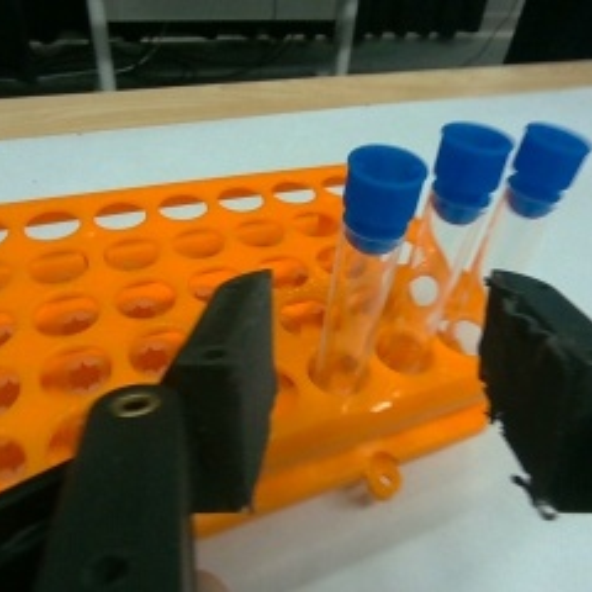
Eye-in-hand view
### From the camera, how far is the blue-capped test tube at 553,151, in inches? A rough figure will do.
~5 inches

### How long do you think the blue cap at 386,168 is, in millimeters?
~23 millimeters

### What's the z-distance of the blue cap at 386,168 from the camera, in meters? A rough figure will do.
~0.11 meters

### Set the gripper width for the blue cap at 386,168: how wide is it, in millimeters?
~14 millimeters

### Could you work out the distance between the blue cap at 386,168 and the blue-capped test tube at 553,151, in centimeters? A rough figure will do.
~4 centimeters

